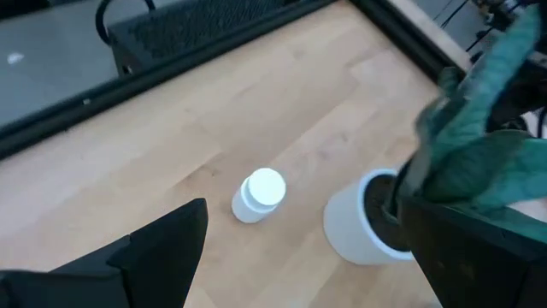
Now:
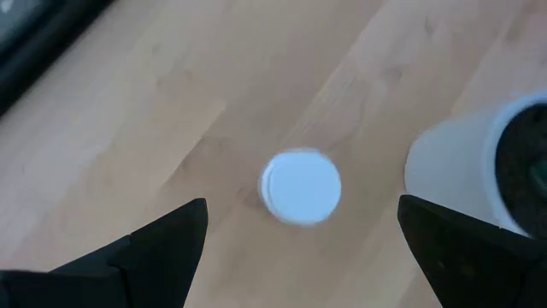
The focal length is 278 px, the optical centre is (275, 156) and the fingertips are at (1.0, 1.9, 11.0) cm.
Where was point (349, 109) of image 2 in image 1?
[295, 169]
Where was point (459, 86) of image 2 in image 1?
[358, 173]
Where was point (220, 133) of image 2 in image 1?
[214, 165]
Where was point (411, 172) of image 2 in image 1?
[327, 215]
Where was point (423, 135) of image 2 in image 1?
[335, 194]
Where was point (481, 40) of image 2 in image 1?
[372, 152]
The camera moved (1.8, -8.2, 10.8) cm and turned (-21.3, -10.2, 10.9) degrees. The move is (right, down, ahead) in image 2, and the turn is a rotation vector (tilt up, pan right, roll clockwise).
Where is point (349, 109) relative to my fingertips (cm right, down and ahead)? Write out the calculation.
Same point in image 1: (295, 169)
Lens distortion: small
Corrected for the turn = (295, 169) rotated by (21.3, 10.2, -10.9) degrees = (341, 52)
Disparity in y = 52 - 109 = -57 px
Pixels from centre = 52 - 156 = -104 px
Depth = (focal length * move down - pixels from centre * move ahead) / disparity = (278 * (-8.2) - (-104) * 10.8) / (-57) = (-2279.6 - (-1123.2)) / (-57) = -1156.4 / (-57) = 20.3 cm
Right of the camera = (x - centre x) * depth / focal length = (349 - 275) * 20.3 / 278 = 5.4 cm
Down from the camera = (y - centre y) * depth / focal length = (109 - 156) * 20.3 / 278 = -3.4 cm
From the fingertips = (right, down, depth) - fingertips = (5.4, -3.4, 20.3) - (1.0, 1.9, 11.0) = (4.4, -5.3, 9.3) cm
Between the fingers? no
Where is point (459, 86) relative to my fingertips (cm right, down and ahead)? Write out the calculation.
Same point in image 1: (358, 173)
Lens distortion: small
Corrected for the turn = (358, 173) rotated by (21.3, 10.2, -10.9) degrees = (414, 40)
Disparity in y = 40 - 86 = -46 px
Pixels from centre = 40 - 156 = -116 px
Depth = (focal length * move down - pixels from centre * move ahead) / disparity = (278 * (-8.2) - (-116) * 10.8) / (-46) = (-2279.6 - (-1252.8)) / (-46) = -1026.8 / (-46) = 22.3 cm
Right of the camera ~ 14.9 cm
Down from the camera ~ -5.7 cm
From the fingertips = (right, down, depth) - fingertips = (14.9, -5.7, 22.3) - (1.0, 1.9, 11.0) = (13.9, -7.6, 11.3) cm
Between the fingers? no
